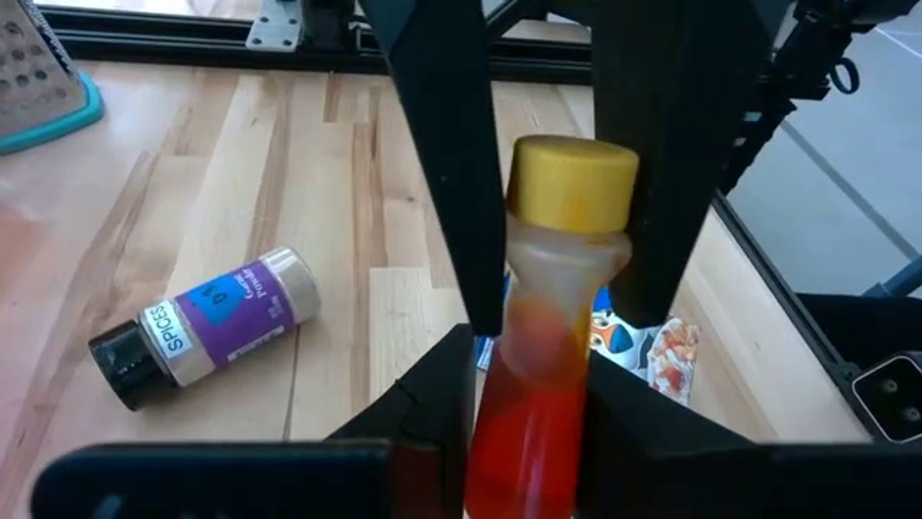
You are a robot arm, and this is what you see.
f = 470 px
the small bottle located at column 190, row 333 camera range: 0.241 metres.
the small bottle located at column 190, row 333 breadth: 0.044 metres.
